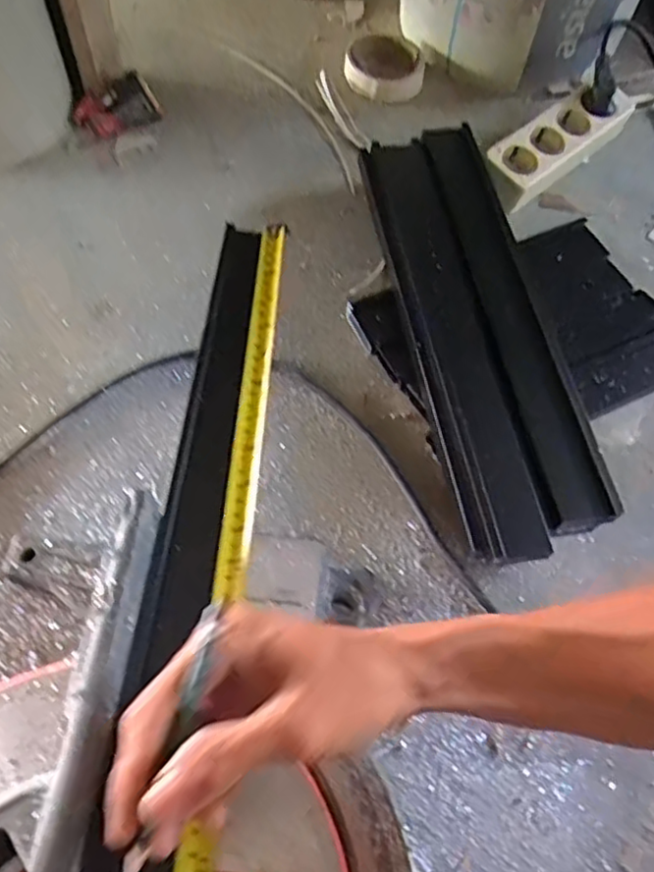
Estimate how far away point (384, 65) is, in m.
0.760
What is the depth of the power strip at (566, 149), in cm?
69.7
